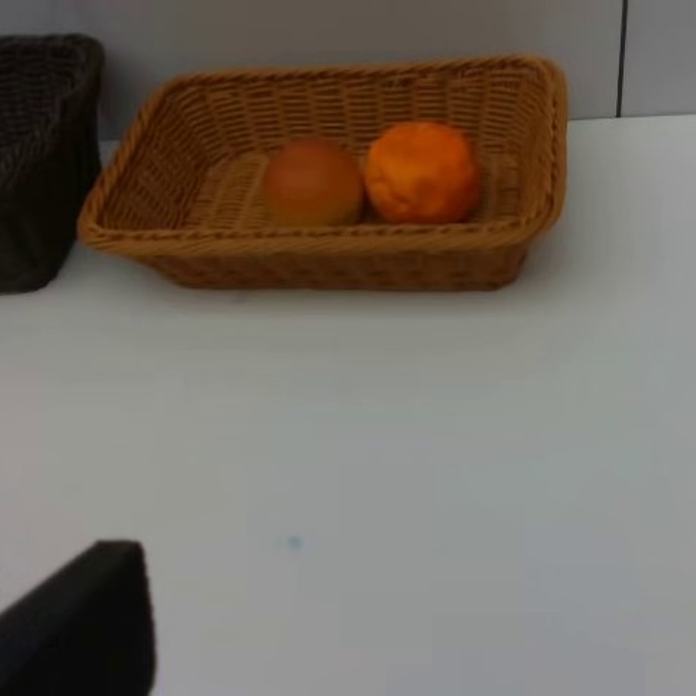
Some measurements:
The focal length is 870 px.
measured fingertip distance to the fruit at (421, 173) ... 17.4 in
